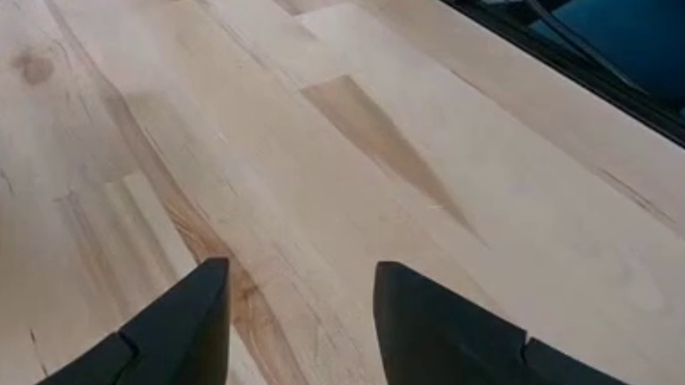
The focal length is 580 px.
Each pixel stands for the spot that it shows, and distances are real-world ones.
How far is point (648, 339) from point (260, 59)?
229 mm

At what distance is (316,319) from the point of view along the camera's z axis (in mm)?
213

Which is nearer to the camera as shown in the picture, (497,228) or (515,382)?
(515,382)

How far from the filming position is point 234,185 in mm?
257

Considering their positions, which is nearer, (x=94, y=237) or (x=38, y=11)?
(x=94, y=237)

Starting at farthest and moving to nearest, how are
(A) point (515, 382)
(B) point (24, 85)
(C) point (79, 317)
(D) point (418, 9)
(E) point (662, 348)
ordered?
(D) point (418, 9), (B) point (24, 85), (E) point (662, 348), (C) point (79, 317), (A) point (515, 382)

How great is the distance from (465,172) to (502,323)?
200mm

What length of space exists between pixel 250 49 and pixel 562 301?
0.215 m

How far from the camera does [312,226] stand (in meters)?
0.245

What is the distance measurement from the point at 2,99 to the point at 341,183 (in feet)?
0.607

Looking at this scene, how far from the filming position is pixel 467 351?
0.244 ft

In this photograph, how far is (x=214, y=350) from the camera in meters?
0.082

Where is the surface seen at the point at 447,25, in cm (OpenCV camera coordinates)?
(6.4, -10.4, 37.7)

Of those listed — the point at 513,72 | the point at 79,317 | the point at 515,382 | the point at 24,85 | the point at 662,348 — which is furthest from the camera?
the point at 513,72

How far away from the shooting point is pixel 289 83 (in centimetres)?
31.7

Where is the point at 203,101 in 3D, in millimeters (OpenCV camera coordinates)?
(-74, -48, 300)

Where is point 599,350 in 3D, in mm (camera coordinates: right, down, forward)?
(89, 56, 219)

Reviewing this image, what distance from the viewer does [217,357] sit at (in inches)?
3.40

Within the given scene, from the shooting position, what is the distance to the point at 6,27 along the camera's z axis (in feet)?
1.095

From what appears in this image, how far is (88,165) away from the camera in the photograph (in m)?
0.256

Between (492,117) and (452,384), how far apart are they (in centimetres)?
25.0

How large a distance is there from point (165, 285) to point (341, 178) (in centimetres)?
9.5

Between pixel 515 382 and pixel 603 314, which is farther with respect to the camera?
pixel 603 314
